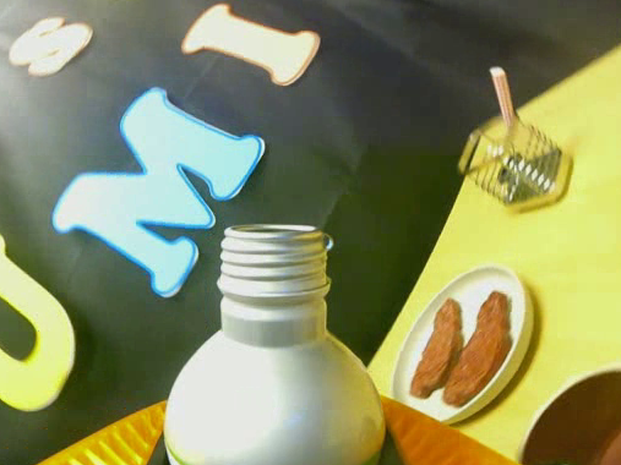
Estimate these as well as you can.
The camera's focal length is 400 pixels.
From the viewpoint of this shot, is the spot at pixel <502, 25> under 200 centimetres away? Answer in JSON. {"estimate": true}
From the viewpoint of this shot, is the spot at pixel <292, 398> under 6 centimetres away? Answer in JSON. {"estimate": false}
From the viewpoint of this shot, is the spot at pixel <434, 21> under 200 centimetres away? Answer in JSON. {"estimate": true}
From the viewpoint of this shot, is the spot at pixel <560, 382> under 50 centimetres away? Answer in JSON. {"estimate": true}
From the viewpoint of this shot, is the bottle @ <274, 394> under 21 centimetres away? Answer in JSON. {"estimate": true}
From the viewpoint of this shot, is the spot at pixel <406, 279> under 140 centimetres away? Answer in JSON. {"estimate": true}
